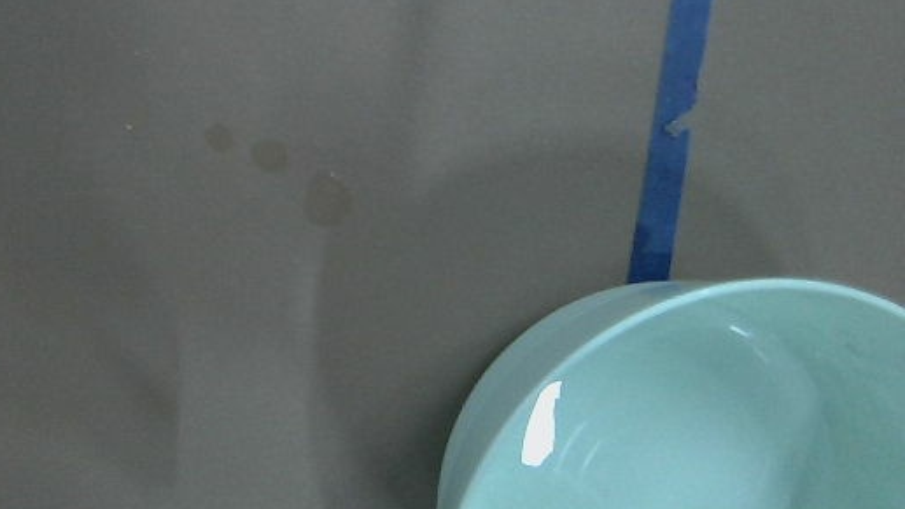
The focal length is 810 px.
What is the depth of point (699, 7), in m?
0.185
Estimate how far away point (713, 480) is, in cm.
19.4
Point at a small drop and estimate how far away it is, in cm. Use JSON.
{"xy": [328, 196], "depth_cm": 18.1}
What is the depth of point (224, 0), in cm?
17.4
